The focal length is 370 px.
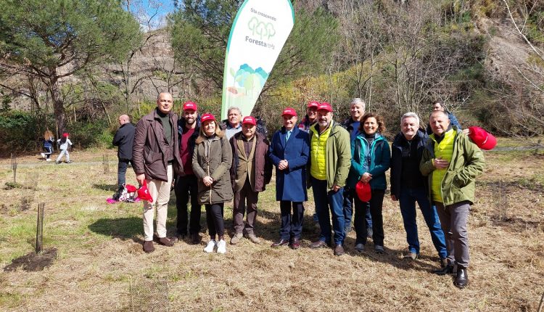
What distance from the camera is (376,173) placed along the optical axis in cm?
426

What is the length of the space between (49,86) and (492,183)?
1684 cm

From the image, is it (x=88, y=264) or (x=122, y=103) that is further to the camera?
(x=122, y=103)

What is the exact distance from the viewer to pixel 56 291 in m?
3.38

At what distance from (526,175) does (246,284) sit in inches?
328

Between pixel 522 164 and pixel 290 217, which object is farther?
pixel 522 164

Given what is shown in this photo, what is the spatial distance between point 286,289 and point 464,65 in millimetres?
19274

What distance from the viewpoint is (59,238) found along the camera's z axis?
4906 mm

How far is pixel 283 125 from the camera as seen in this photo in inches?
181

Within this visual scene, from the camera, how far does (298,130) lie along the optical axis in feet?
14.8

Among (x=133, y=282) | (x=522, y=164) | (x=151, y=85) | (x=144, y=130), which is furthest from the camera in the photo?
(x=151, y=85)

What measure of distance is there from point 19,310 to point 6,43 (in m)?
13.4

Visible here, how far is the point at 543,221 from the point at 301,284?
409 cm

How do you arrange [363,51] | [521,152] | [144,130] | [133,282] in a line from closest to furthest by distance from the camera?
[133,282] < [144,130] < [521,152] < [363,51]

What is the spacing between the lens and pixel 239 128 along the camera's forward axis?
5074mm

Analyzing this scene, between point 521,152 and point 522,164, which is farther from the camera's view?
point 521,152

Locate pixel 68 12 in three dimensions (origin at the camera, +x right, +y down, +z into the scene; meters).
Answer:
(-7.09, -4.99, 12.75)

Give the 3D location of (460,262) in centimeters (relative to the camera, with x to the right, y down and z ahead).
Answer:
(180, 101, 349)

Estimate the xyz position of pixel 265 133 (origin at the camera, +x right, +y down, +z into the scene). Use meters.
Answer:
(-0.09, -0.30, 5.01)

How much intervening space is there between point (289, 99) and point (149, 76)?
10.3 metres

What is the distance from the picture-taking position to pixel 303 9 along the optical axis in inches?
588

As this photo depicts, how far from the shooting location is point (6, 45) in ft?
41.5

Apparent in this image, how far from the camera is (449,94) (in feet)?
49.1
